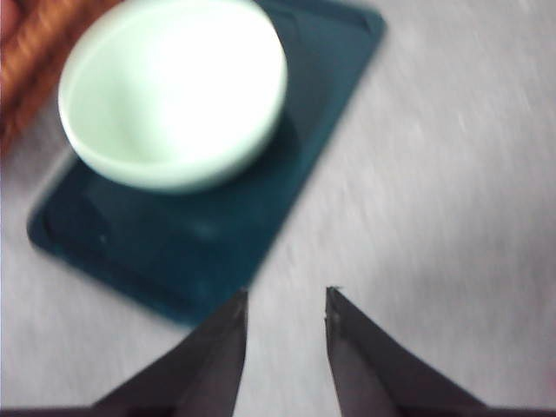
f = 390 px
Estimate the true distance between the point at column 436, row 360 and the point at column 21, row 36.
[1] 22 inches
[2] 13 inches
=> [2]
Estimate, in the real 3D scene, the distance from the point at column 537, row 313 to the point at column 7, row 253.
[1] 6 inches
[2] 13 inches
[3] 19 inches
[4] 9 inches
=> [2]
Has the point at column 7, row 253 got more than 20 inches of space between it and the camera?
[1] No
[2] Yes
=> [1]
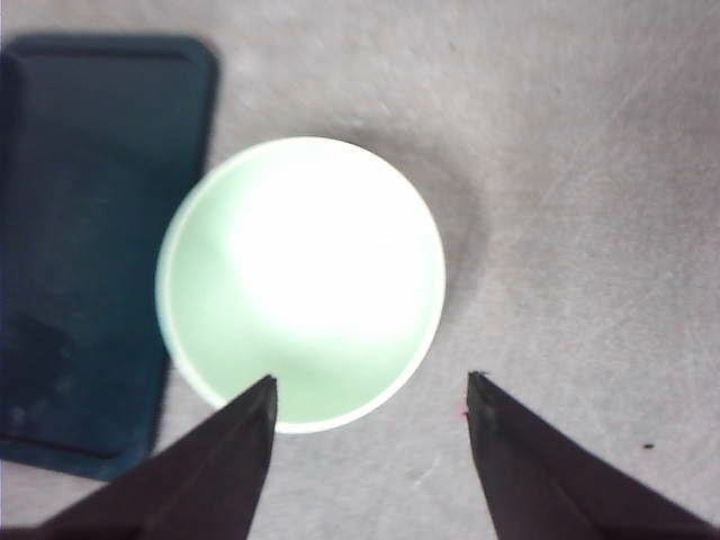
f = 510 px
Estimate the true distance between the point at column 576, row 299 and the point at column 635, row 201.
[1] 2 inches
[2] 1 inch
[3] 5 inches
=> [1]
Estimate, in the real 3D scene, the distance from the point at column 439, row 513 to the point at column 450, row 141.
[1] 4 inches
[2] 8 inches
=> [2]
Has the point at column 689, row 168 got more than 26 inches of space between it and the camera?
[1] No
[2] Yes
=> [1]
